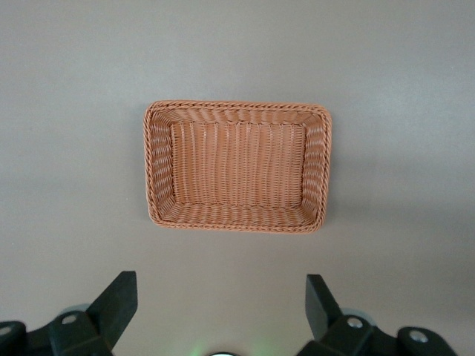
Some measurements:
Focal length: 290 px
- Looking at the image, how far left or right of the fingertips is the brown wicker basket located at (238, 105)?
- Right by 7 millimeters
- How far away does the brown wicker basket located at (238, 105) sit from the point where this was shot?
(A) 116 millimeters
(B) 55 millimeters
(C) 517 millimeters
(D) 245 millimeters
- C
- The brown wicker basket located at (238, 105): how far above or below the gripper axis, as the wrist camera sees it?
(A) down by 166 millimeters
(B) up by 166 millimeters
- B
